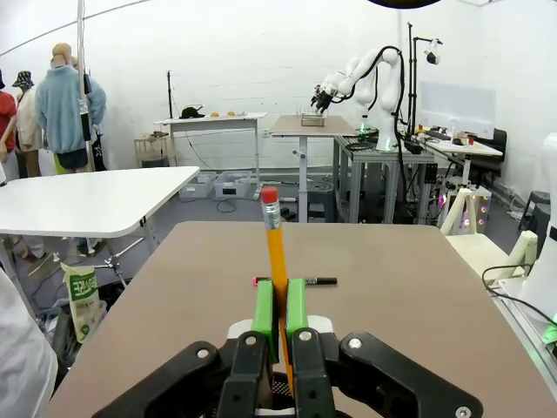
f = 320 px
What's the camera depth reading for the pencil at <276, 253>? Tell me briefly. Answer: Depth: 0.15 m.
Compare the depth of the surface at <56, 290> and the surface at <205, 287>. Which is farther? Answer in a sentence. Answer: That's the surface at <56, 290>.
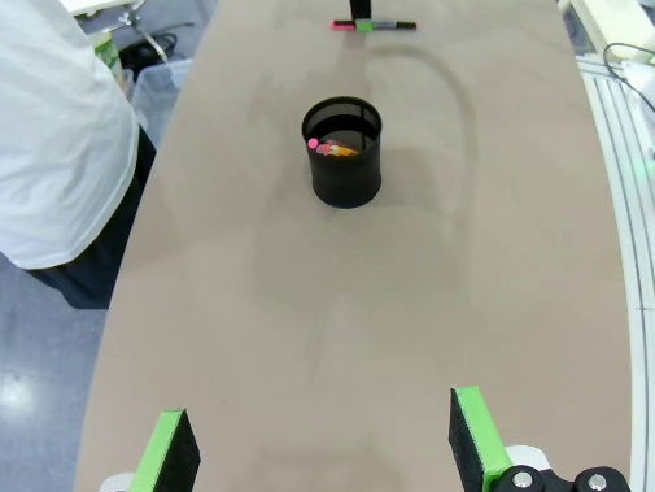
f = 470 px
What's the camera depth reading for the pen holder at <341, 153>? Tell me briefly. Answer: Depth: 0.46 m.
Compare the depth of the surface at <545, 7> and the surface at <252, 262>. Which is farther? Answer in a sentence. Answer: That's the surface at <545, 7>.
